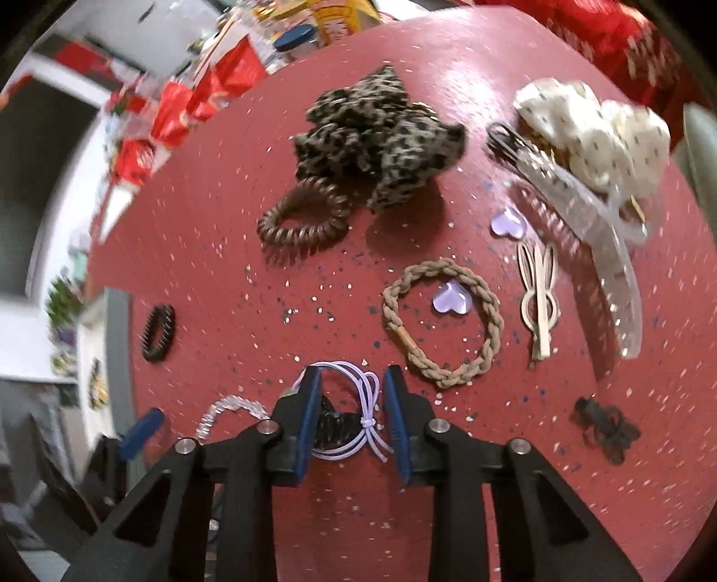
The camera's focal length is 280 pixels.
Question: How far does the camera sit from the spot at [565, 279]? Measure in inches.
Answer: 4.0

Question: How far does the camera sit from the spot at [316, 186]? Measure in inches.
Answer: 5.2

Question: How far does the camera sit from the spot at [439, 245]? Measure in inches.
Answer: 5.1

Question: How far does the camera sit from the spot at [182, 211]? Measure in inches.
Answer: 8.9

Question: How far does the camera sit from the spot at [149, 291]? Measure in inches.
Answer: 9.0

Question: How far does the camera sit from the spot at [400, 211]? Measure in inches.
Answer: 5.5

